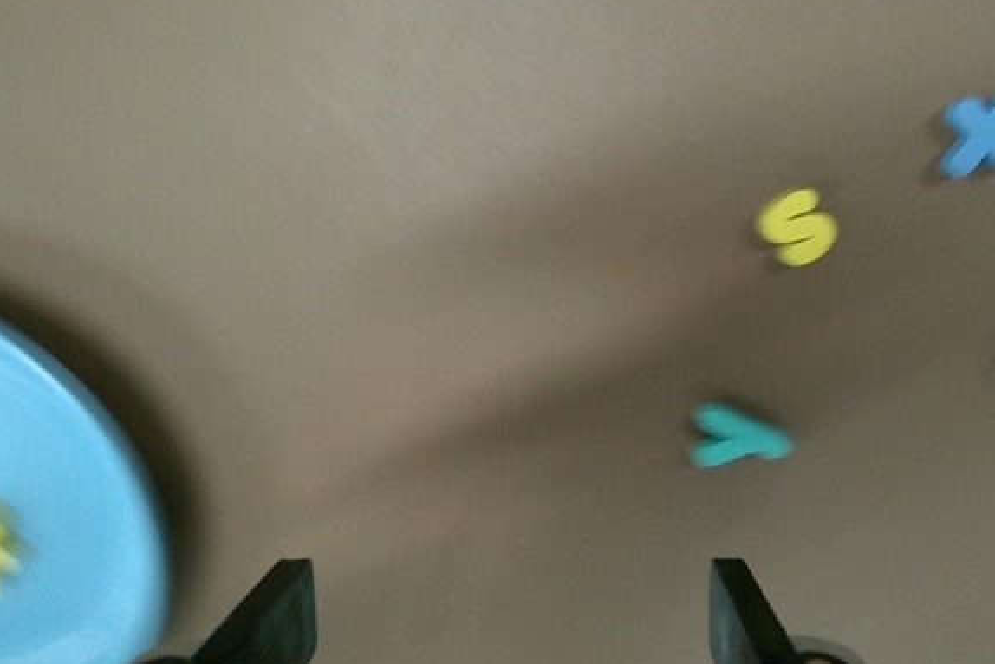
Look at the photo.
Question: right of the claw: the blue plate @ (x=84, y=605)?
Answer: no

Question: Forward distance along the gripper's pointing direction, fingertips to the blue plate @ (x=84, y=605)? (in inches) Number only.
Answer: 3.8

